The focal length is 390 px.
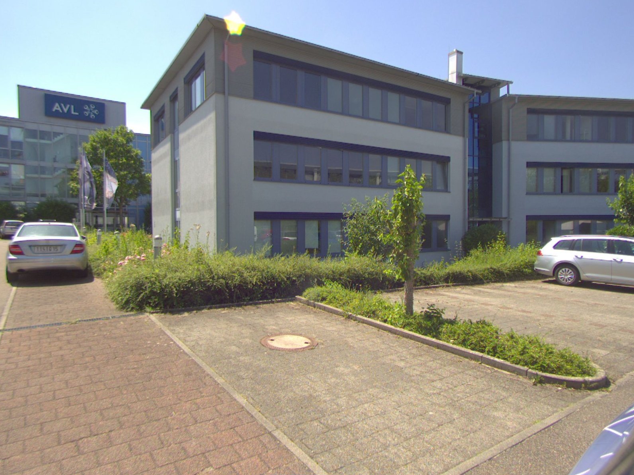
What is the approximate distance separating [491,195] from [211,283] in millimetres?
22760

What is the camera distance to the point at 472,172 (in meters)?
24.9

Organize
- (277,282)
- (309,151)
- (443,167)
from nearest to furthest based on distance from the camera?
(277,282) < (309,151) < (443,167)

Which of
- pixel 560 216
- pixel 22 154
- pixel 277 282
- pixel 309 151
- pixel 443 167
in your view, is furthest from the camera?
pixel 22 154

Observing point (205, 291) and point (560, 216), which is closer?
point (205, 291)

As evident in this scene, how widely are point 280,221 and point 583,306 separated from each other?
11.3 meters

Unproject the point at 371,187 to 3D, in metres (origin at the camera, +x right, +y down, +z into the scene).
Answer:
(2.67, -2.37, 19.41)

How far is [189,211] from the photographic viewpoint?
728 inches

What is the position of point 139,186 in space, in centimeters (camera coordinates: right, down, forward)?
(-1682, -470, 3659)

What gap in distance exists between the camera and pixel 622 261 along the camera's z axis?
10855 mm

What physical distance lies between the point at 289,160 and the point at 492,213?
48.9 feet

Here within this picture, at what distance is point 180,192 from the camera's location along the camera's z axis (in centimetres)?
1979

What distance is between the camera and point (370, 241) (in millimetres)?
11934

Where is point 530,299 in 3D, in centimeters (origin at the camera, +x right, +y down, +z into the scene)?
(471, 132, 895)

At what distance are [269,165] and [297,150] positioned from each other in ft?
4.96

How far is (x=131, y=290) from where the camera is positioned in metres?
6.56

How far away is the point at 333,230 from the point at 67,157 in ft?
124

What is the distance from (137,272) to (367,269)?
503cm

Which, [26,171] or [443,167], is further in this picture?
[26,171]

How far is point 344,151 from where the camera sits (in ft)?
61.3

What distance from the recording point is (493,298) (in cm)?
890

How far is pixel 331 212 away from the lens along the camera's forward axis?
59.6ft

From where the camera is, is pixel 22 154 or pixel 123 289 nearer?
pixel 123 289
